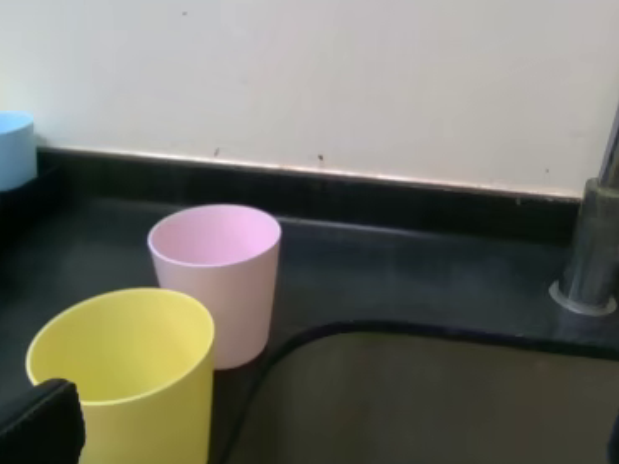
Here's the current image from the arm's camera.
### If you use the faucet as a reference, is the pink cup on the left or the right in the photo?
left

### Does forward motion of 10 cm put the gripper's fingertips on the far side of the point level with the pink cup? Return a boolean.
false

